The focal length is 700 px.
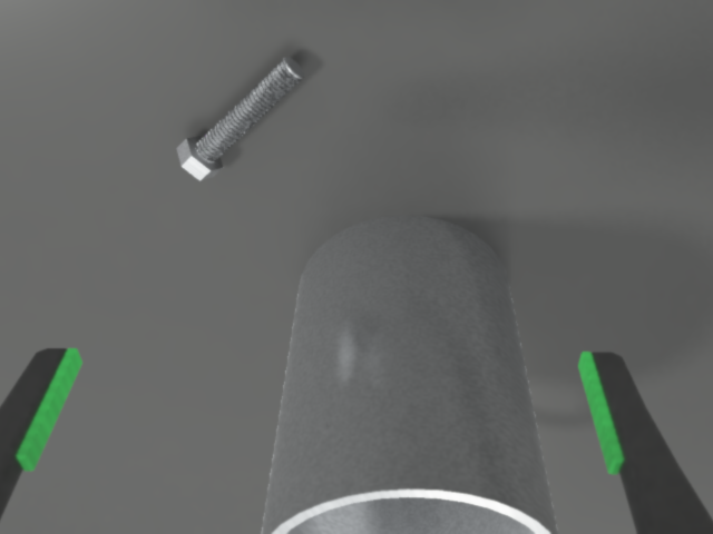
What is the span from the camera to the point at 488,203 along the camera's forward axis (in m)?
0.237

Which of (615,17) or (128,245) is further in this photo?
(128,245)

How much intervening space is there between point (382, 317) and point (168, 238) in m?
0.092

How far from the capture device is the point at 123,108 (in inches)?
8.64

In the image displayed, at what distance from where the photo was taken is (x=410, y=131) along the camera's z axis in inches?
8.68

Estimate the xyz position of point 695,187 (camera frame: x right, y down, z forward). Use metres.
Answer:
(0.114, -0.027, 0.229)

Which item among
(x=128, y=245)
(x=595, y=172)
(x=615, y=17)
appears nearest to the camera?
(x=615, y=17)

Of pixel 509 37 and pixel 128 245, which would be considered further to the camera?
pixel 128 245

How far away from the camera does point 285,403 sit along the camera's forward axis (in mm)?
209

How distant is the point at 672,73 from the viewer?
0.670 ft

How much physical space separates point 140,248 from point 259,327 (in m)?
0.055

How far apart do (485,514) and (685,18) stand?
0.163m

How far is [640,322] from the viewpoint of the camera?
0.270 meters

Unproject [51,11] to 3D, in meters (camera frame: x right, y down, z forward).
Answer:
(-0.086, -0.072, 0.201)

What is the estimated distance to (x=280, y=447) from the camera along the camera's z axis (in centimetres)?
19.5

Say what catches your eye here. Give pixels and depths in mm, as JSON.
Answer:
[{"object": "bolt", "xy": [237, 121], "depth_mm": 210}]

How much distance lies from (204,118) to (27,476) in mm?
231

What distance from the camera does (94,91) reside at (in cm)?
21.6
